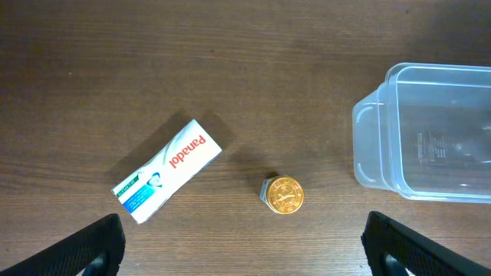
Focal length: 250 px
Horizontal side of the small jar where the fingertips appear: left
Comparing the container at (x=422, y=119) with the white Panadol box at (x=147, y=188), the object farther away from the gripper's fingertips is the container.
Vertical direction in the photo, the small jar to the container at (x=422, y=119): up.
